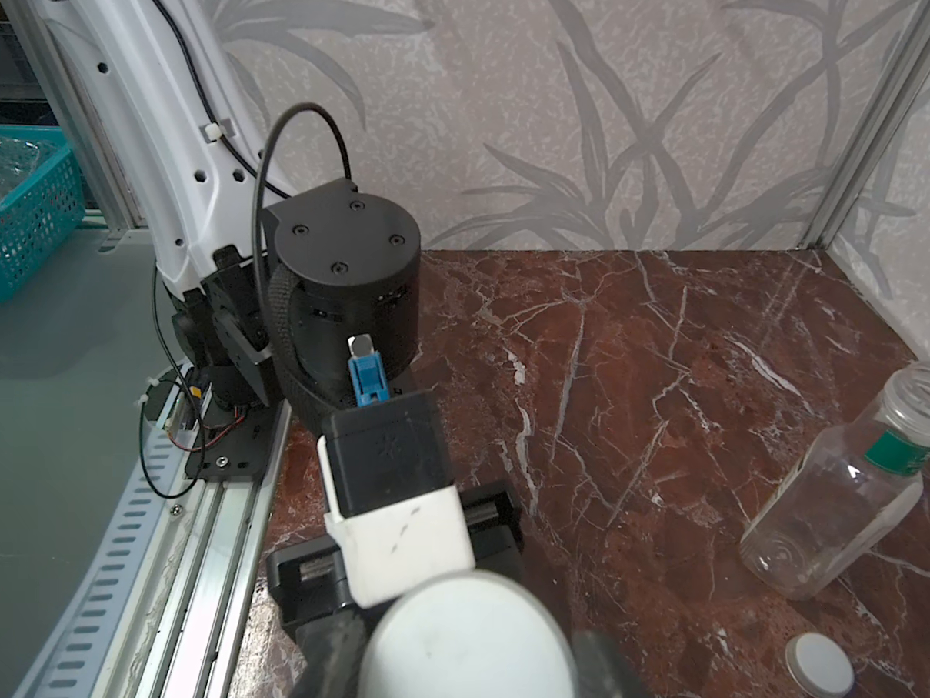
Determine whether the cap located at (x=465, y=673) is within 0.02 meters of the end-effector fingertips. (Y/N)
Y
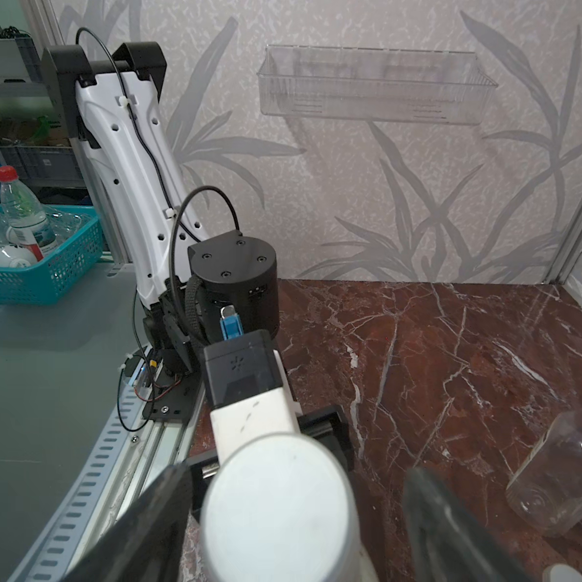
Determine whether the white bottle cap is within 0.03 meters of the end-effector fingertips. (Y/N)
Y
